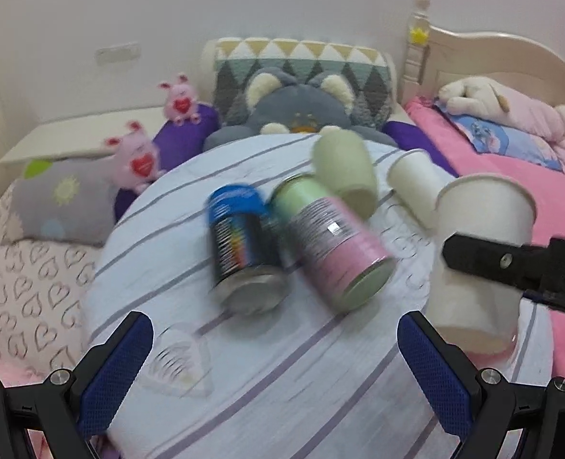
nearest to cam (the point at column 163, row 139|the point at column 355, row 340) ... The point at column 355, row 340
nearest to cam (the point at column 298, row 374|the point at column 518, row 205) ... The point at column 518, row 205
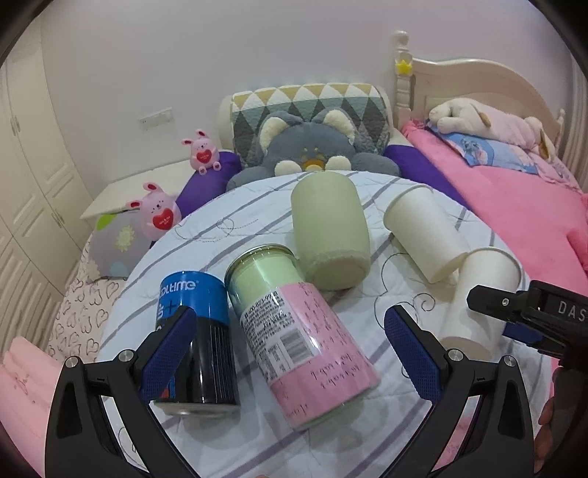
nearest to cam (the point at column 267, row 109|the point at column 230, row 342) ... The point at column 230, row 342
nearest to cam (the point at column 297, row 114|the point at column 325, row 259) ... The point at column 325, row 259
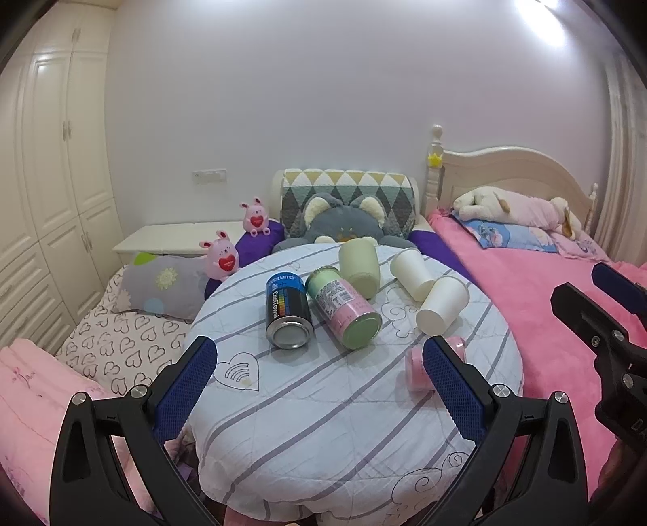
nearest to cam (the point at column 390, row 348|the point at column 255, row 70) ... The point at column 390, row 348
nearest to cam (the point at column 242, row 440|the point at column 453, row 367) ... The point at column 453, row 367
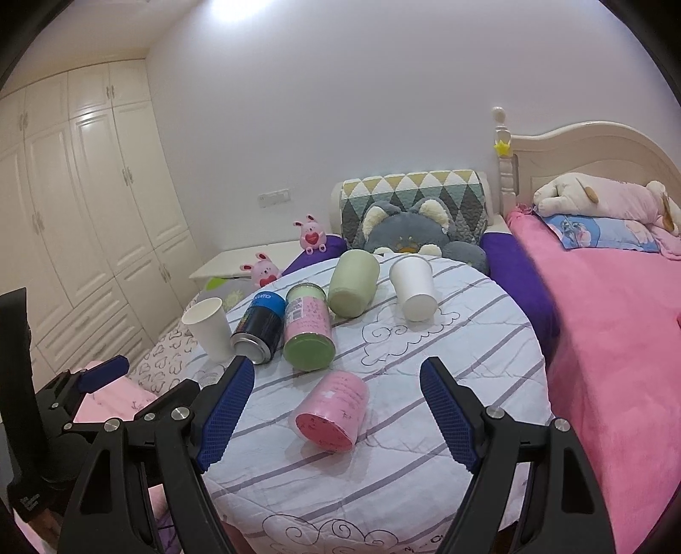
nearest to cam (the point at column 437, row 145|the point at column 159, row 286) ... The point at column 437, row 145
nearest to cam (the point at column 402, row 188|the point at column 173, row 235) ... The point at column 402, row 188
